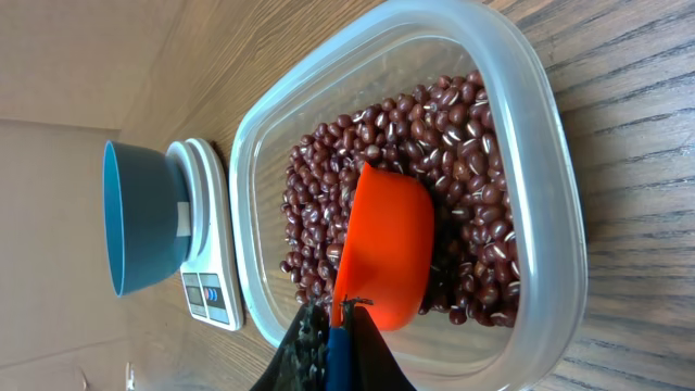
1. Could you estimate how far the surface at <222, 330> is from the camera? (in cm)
around 42.4 centimetres
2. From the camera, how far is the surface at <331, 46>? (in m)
around 0.118 metres
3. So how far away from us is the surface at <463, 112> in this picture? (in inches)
around 4.8 inches
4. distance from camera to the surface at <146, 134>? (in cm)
around 73.5 centimetres
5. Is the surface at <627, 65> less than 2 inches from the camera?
no
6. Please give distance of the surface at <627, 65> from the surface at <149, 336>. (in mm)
around 919 millimetres
